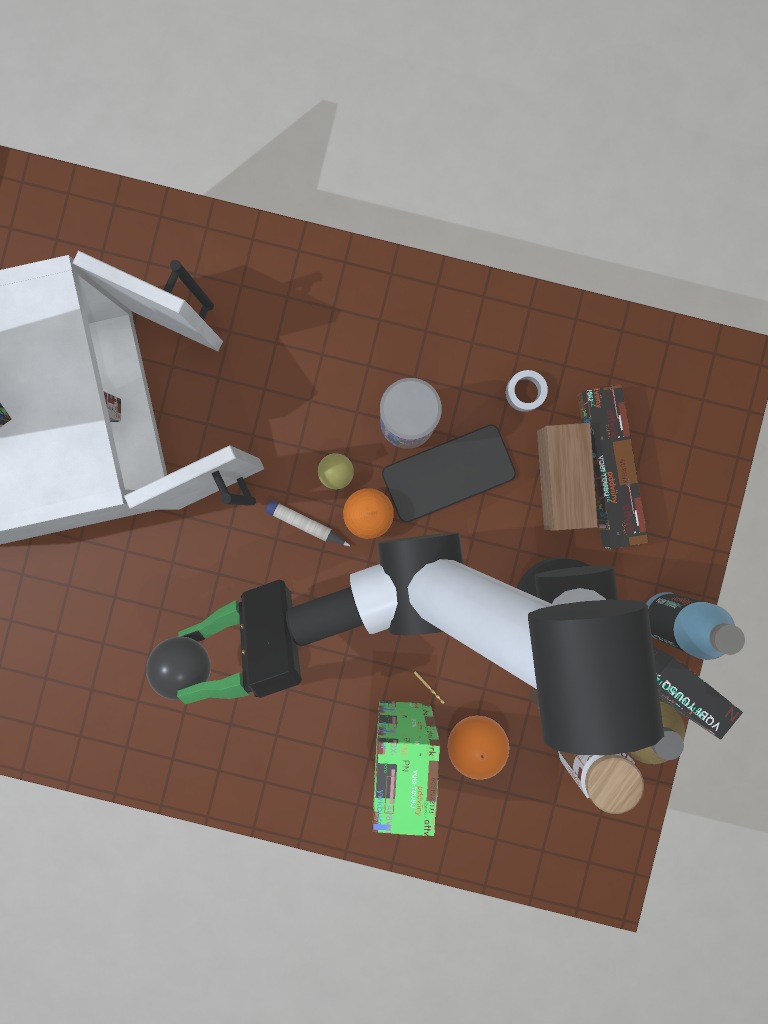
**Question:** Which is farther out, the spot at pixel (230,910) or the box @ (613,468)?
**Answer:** spot at pixel (230,910)

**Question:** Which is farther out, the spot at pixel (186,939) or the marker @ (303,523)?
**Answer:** spot at pixel (186,939)

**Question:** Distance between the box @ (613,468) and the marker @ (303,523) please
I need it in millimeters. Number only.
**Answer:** 371

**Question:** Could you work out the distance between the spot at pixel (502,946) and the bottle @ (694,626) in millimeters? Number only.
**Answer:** 1059

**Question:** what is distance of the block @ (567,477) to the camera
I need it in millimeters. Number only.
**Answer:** 875

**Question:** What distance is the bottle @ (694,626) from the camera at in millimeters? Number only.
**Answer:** 796

